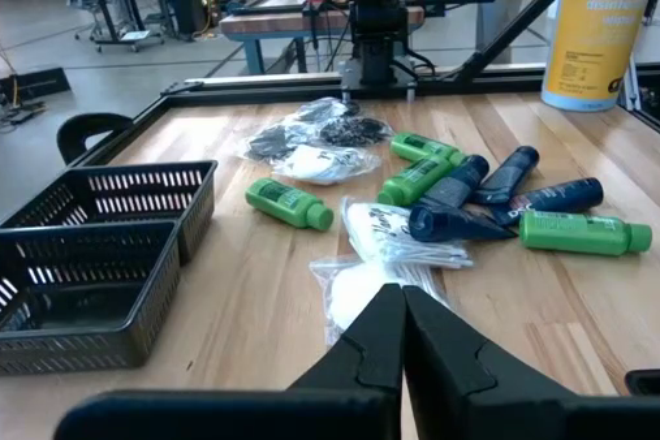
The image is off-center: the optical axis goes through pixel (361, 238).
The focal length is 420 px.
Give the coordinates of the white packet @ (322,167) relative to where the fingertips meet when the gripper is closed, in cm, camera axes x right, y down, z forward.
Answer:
(-5.4, -9.9, 37.3)
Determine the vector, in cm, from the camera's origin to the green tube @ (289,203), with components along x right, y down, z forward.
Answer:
(-6.9, -3.3, 41.0)
